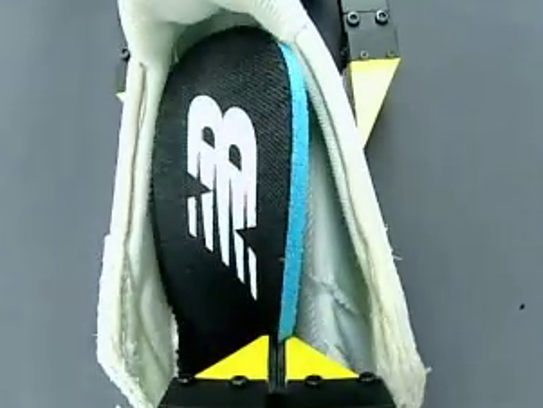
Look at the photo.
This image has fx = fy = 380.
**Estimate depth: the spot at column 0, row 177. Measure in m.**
0.216

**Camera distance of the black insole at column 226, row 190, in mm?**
102

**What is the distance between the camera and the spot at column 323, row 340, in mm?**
118

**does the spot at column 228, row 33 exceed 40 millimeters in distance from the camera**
Yep

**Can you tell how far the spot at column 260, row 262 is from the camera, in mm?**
103

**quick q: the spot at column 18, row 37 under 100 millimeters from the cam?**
Nope

